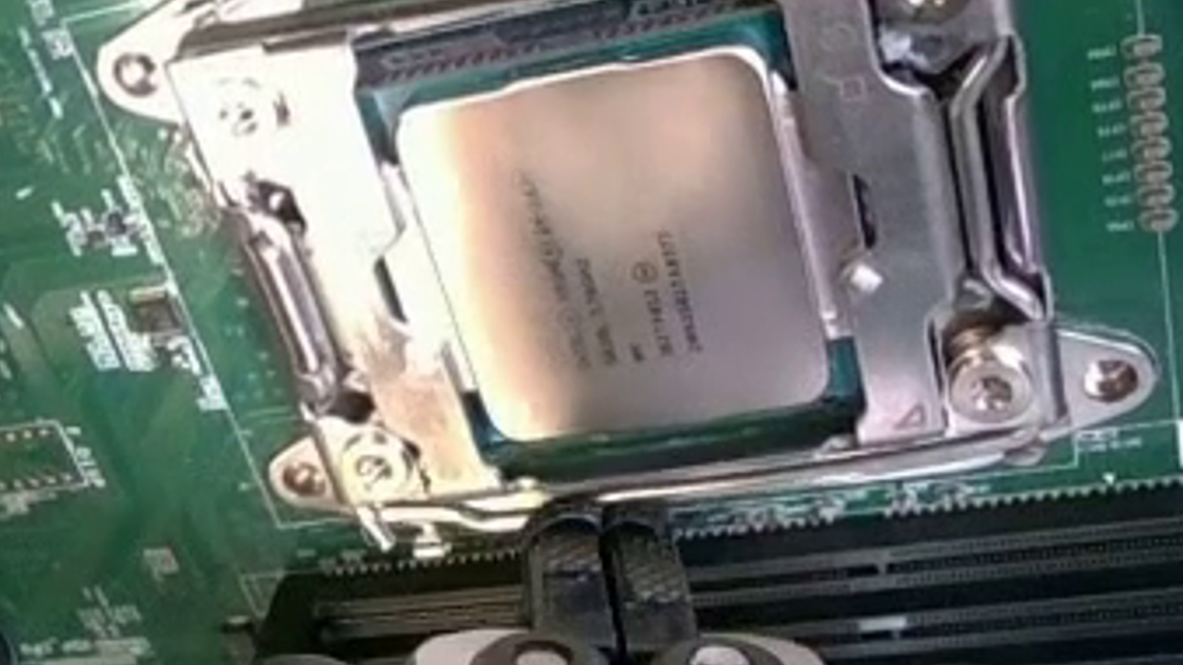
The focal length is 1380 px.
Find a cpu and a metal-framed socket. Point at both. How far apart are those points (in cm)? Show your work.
Cpu: at (607, 236), depth ~ 14.2 cm
Metal-framed socket: at (957, 173), depth ~ 13.7 cm
Difference in the image plane ~ 3.5 cm
Depth difference = 14.2 - 13.7 = 0.5 cm
Total distance = sqrt(difference in the image plane**2 + depth difference**2) = sqrt(3.5**2 + 0.5**2) = 3.5 cm
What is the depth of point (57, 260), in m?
0.166
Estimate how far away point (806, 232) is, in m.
0.140
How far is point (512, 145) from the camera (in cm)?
14.0
